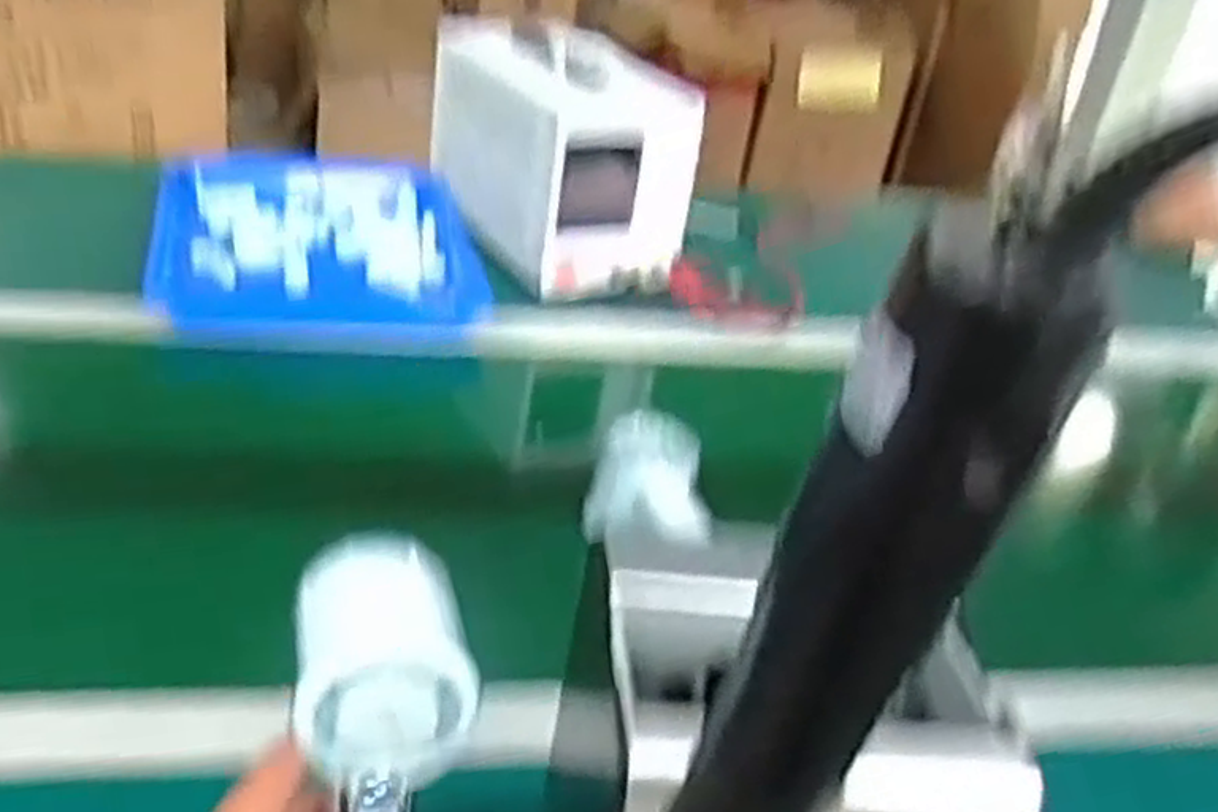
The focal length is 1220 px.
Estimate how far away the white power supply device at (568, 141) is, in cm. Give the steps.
Edges: (566, 23), (566, 301)
True size ≈ 24.3 cm
Size in the image = 301 - 23 = 278 px
Depth = focal length · true size / size in the image = 1220 · 24.3 / 278 = 106.6 cm
